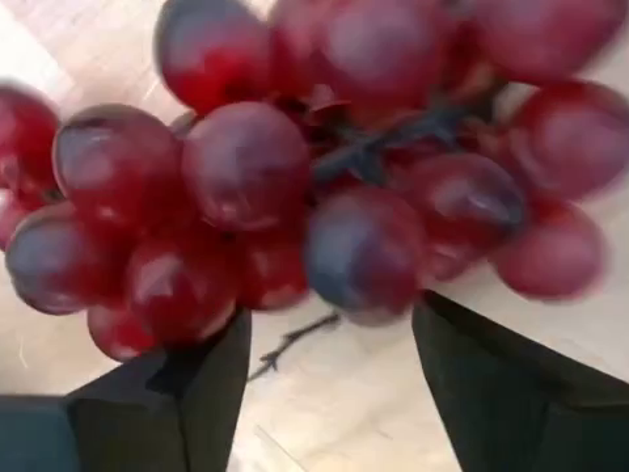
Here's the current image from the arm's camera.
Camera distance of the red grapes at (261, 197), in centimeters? 6.7
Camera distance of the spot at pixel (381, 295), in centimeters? 6.7
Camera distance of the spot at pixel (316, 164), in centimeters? 7.8
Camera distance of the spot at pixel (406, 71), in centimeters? 6.6
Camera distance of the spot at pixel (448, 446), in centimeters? 12.6
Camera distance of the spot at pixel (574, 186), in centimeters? 7.6
